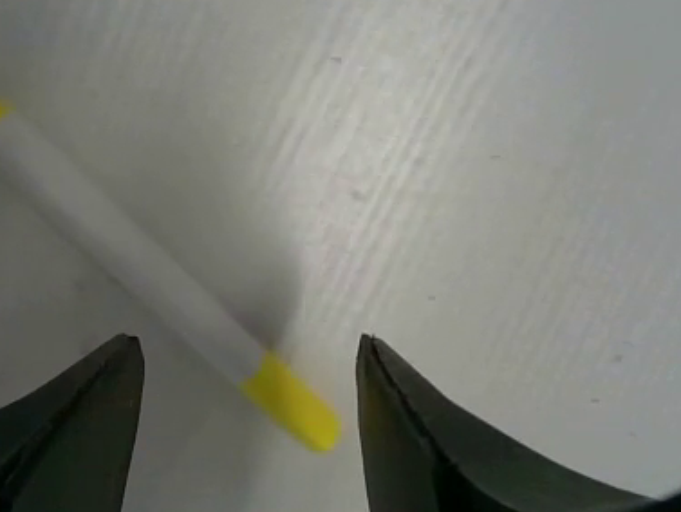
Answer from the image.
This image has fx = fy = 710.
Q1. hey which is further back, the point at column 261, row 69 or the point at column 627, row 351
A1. point at column 627, row 351

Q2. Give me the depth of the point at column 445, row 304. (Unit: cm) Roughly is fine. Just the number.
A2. 20

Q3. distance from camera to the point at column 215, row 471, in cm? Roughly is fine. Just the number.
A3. 19

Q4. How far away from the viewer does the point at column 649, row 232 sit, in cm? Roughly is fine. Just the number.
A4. 21

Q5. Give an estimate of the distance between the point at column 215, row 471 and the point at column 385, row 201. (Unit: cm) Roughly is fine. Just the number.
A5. 9

